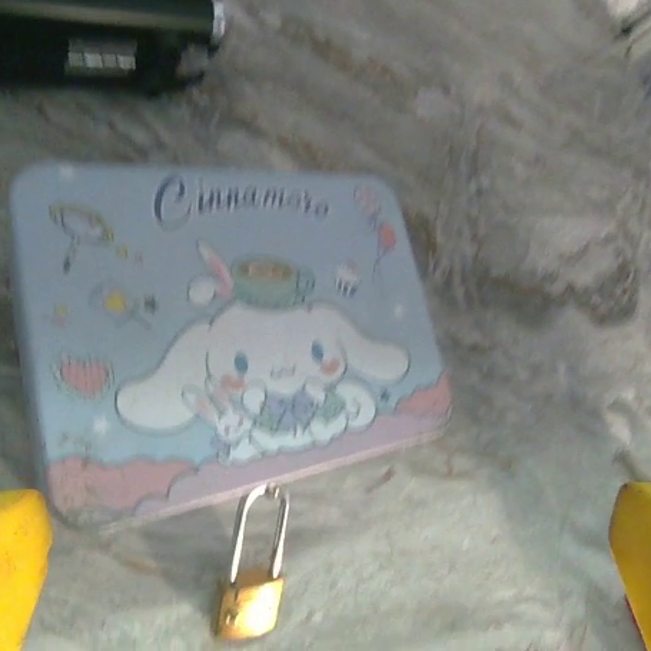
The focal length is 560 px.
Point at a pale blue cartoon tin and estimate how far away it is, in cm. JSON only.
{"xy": [223, 328], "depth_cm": 21.7}
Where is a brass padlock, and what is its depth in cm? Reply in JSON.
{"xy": [249, 594], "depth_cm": 24.4}
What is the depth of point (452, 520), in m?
0.335
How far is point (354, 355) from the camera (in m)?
0.244
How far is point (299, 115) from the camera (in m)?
0.371
